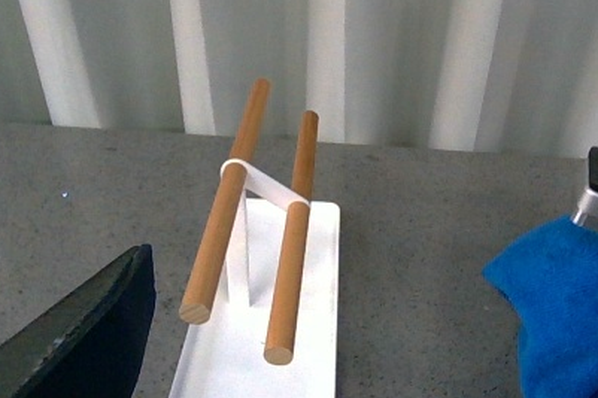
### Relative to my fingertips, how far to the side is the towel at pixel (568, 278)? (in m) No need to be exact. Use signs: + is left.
-0.10

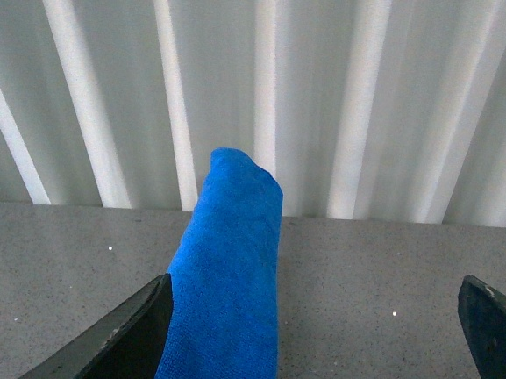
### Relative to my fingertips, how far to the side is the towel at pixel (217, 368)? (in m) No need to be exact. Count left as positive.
0.05

